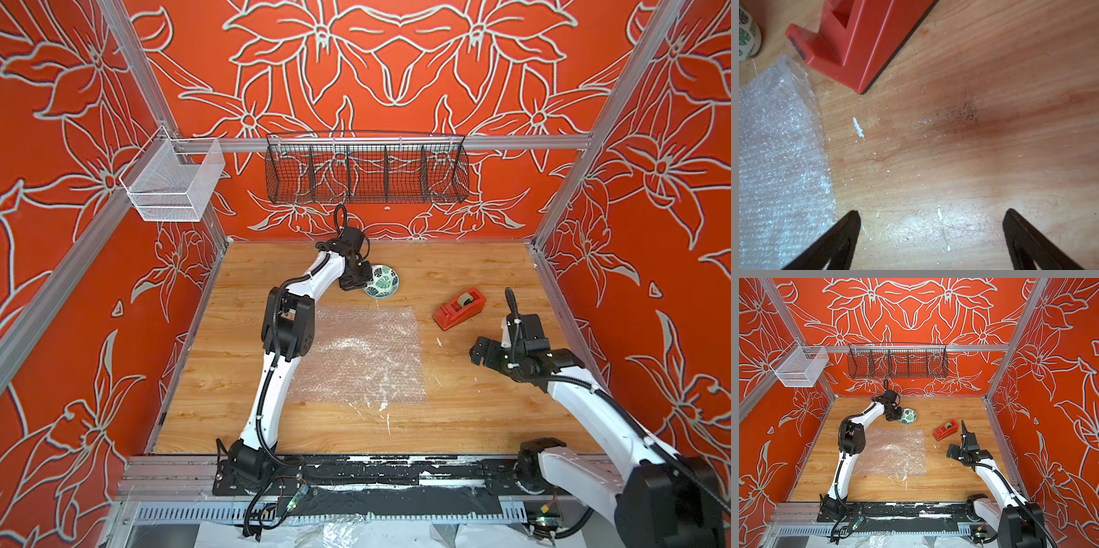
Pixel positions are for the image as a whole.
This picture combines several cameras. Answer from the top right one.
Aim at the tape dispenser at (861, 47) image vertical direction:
Up
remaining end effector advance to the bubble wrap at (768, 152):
13.8 cm
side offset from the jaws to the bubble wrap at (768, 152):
Left: 26.5 cm
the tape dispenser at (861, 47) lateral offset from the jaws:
Left: 7.1 cm
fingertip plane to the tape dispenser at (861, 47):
10.3 cm
